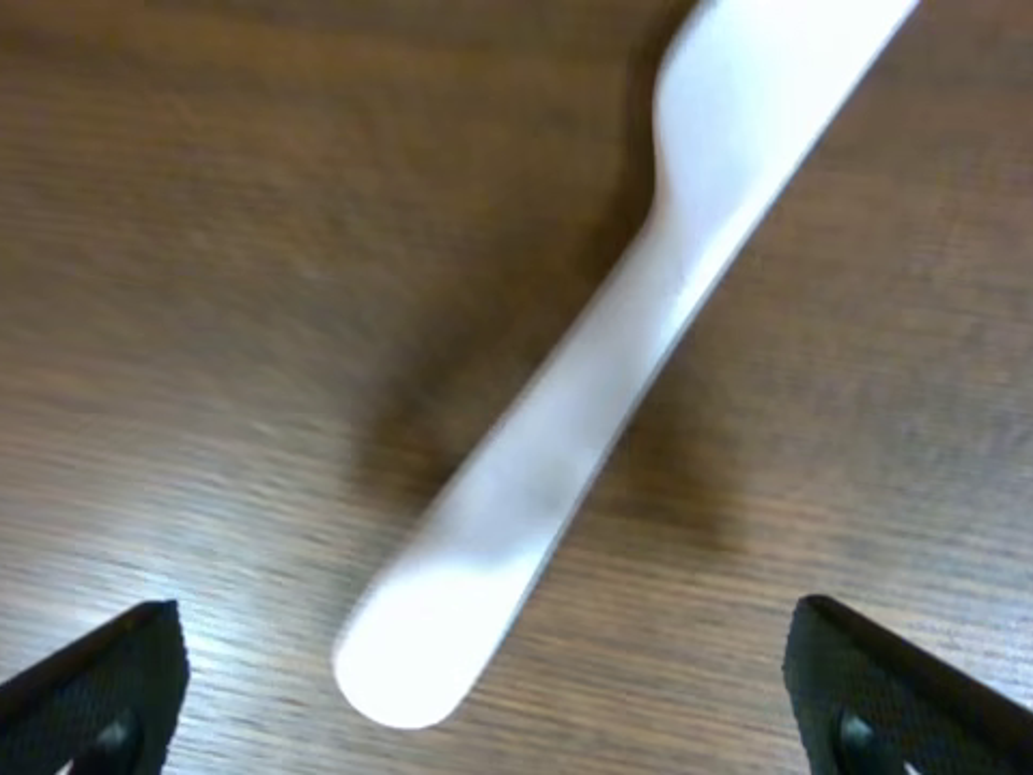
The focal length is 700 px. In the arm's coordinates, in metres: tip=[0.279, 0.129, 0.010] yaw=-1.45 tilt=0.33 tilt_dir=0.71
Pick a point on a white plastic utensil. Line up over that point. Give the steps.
White plastic utensil: at (769, 61)
Where the gripper would land: (504, 581)
Error right in the image ≈ 0.033 m
Error up in the image ≈ 0.077 m
Image right, in the arm's axes = (cos(yaw), sin(yaw)) = (cos(-1.45), sin(-1.45)) = (0.121, -0.993)
Image up, in the arm's axes = (-sin(yaw), cos(yaw)) = (0.993, 0.121)
Move = error right × image right + error up × image up = 0.033 × (0.121, -0.993) + 0.077 × (0.993, 0.121) = (0.080, -0.023) m
Target = tip + move = (0.279, 0.129) + (0.080, -0.023) = (0.359, 0.106) m
Distance to move = √(0.080² + (-0.023)²) = 0.083 m
Lined up before the move (within 0.02 m)? 0.083 ≥ 0.02, so no
